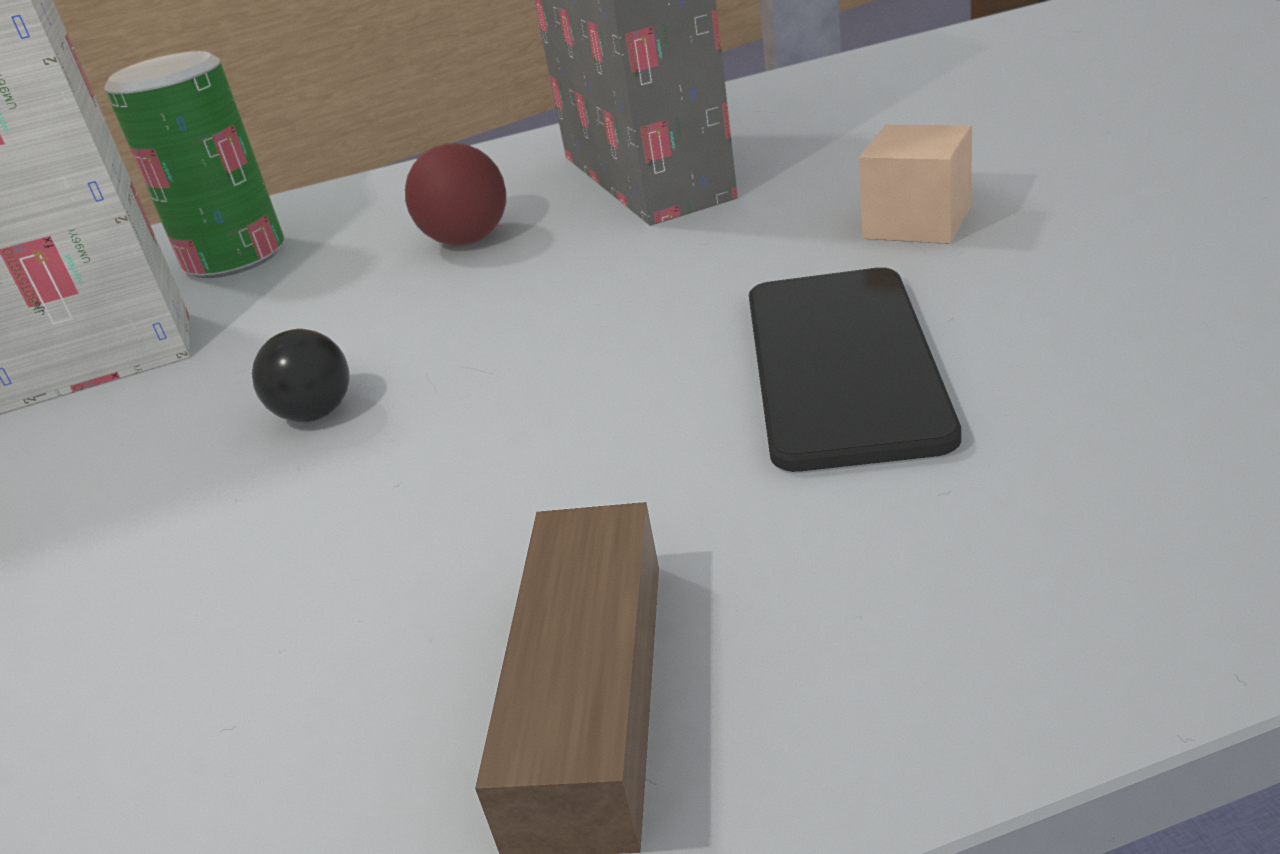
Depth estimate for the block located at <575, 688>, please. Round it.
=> Approximately 0.30 meters.
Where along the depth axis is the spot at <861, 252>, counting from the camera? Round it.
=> Approximately 0.56 meters.
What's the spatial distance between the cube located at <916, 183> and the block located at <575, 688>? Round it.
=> Approximately 0.35 meters.
